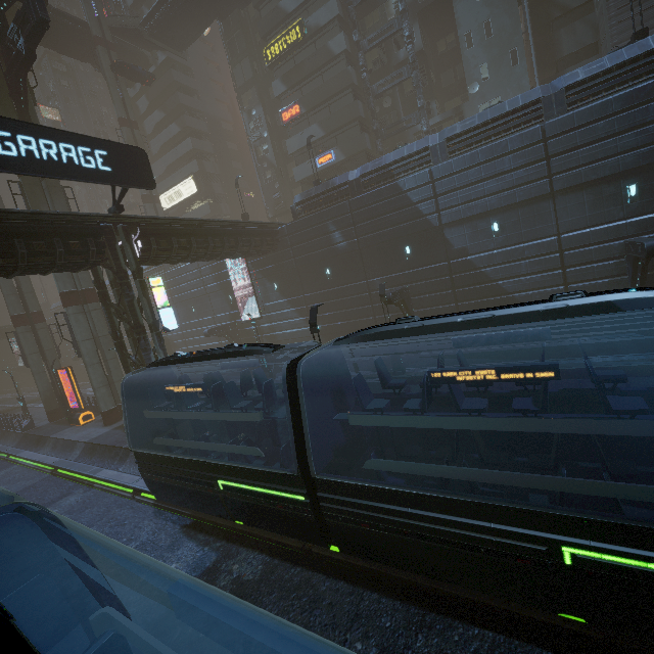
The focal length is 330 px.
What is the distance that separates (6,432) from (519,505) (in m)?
43.6

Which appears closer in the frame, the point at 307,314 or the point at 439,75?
the point at 307,314

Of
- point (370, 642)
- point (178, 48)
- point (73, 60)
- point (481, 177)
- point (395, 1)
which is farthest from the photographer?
point (73, 60)

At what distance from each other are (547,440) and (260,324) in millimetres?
26810

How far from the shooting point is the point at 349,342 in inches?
293

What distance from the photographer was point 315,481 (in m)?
7.60

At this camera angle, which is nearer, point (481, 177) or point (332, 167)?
point (481, 177)

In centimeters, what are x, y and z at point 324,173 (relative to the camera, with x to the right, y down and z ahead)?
(-27, -1646, 3500)

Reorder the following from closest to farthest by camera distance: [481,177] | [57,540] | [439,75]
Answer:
[57,540]
[481,177]
[439,75]

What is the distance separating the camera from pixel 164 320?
18859 millimetres

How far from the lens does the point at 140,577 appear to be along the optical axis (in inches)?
403

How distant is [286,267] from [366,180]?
948 centimetres

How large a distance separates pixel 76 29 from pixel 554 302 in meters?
57.1

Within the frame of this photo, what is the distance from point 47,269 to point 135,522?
1202cm

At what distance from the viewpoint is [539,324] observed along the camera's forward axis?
19797mm

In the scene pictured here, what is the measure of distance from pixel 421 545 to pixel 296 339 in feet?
78.2

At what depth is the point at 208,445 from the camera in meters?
9.80

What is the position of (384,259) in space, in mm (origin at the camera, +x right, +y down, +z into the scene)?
(4191, -4932, 23734)

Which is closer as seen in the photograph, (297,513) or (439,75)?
(297,513)

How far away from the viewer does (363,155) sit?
106 ft

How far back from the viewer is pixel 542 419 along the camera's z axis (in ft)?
16.6

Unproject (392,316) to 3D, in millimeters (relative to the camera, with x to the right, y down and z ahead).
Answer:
(4882, -795, 24219)

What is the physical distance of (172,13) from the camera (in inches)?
1384
